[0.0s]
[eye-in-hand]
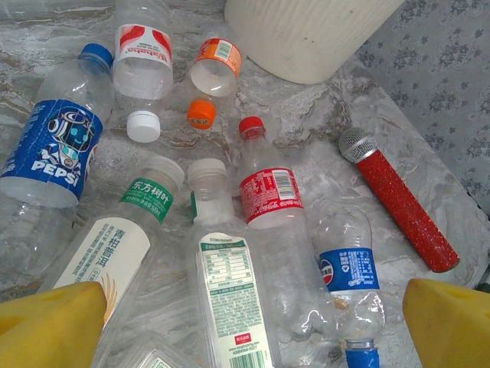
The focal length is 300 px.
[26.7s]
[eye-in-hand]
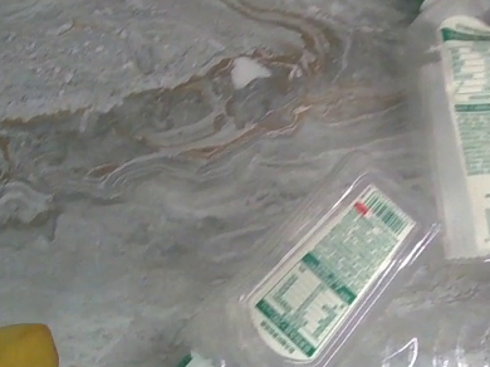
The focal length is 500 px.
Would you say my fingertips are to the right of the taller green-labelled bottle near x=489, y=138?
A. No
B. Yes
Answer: A
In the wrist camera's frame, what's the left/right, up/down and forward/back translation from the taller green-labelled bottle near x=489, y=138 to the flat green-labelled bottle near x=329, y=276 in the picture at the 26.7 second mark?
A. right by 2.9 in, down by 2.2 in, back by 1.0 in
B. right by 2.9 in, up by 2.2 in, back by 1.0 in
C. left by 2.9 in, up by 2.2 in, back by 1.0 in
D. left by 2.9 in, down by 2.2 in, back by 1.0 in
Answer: D
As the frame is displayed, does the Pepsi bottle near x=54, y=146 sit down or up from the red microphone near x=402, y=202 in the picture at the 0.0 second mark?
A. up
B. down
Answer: A
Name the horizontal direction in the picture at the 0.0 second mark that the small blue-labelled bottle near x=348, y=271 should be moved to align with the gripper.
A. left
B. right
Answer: A
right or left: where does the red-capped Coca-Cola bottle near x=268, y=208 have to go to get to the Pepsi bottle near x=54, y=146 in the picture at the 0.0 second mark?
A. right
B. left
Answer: B
